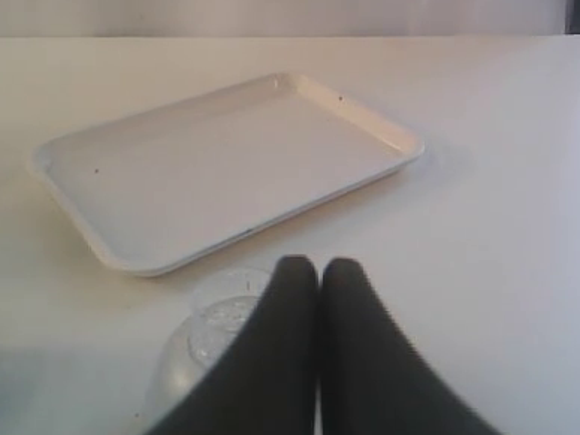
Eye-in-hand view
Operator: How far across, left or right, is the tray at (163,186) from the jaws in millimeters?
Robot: 96 left
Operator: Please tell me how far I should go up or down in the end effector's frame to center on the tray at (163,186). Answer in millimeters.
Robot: 133 down
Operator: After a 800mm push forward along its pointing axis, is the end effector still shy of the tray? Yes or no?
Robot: No.
